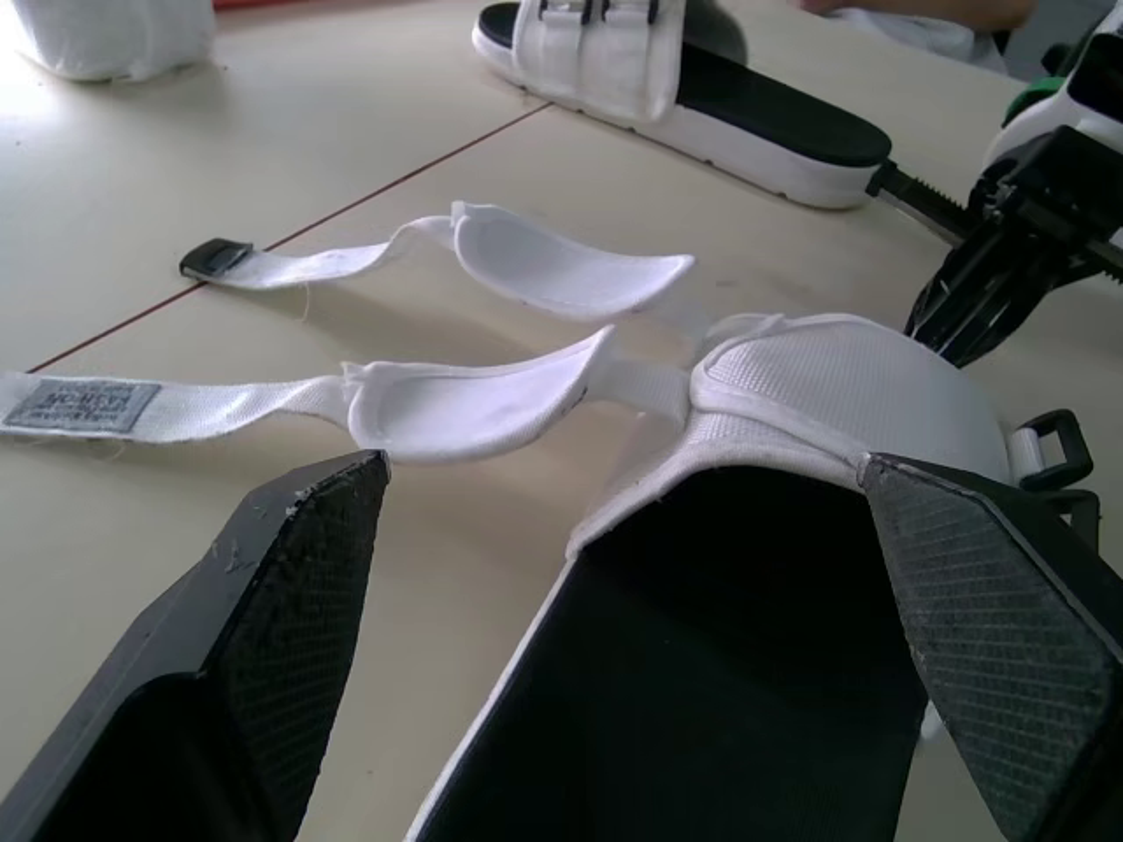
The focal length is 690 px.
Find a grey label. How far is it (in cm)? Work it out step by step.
Pixel: (60, 404)
Edge pixels: (22, 403), (145, 408)
Size in the image = sqrt((145 - 22)^2 + (408 - 403)^2) = 123 px
Real size ≈ 3.5 cm
Distance = focal length * real size / size in the image = 690 * 3.5 / 123 = 19.6 cm
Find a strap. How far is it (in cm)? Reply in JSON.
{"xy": [606, 60], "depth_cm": 39.0}
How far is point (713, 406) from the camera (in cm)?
14.6
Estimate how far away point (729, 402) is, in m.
0.144
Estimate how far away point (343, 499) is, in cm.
8.4
